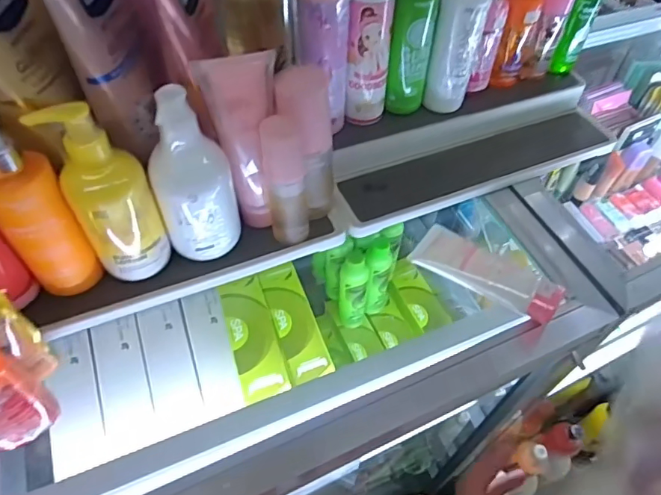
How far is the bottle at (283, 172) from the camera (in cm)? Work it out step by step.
Opposite edges: (276, 114), (294, 244)
Real size ≈ 11.6 cm
Size in the image = √((294 − 276)² + (244 − 114)²) = 131 px
Focal length ≈ 470 px
Depth = focal length × real size / size in the image = 470 × 11.6 / 131 = 41.6 cm
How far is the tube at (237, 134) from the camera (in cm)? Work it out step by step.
Opposite edges: (254, 52), (254, 228)
Real size ≈ 14.8 cm
Size in the image = 228 − 52 = 176 px
Depth = focal length × real size / size in the image = 470 × 14.8 / 176 = 39.5 cm
